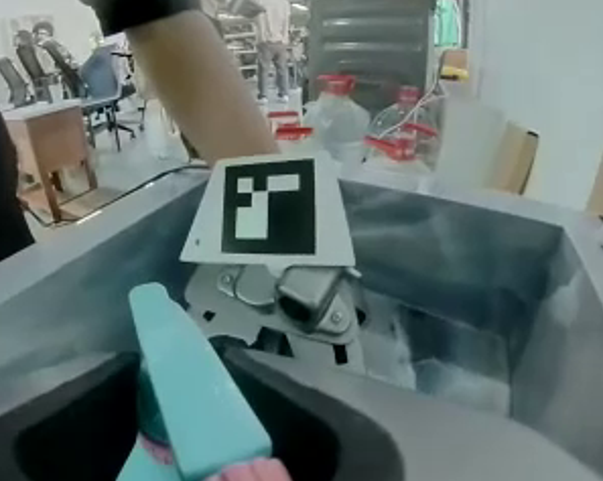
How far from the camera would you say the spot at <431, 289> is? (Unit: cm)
34.4
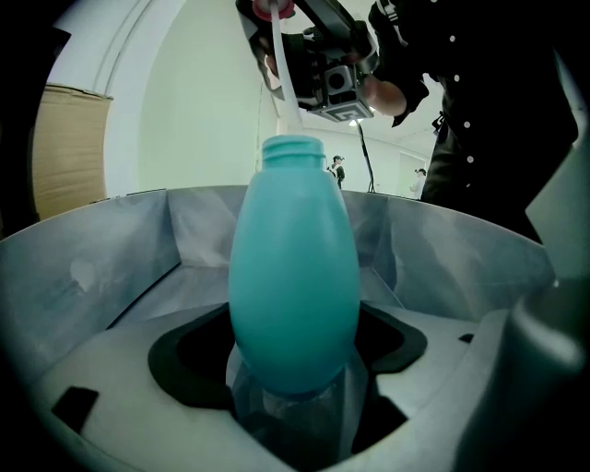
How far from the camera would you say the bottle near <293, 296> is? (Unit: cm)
5.0
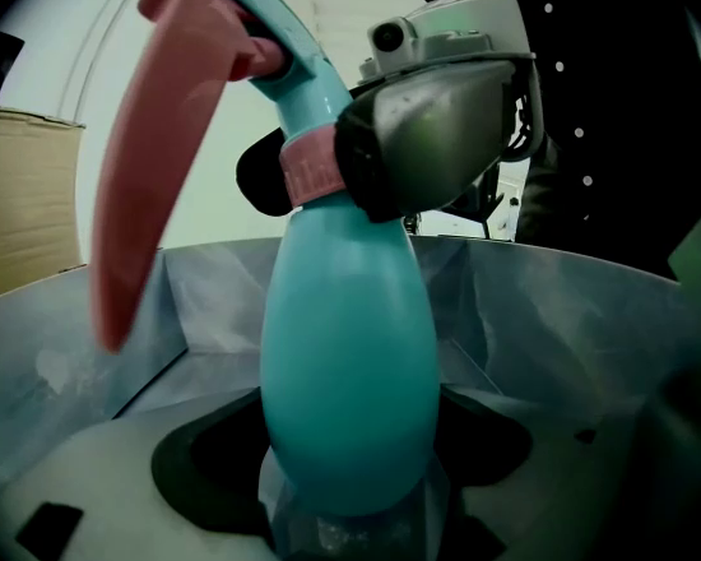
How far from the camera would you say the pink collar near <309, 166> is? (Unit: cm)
6.1
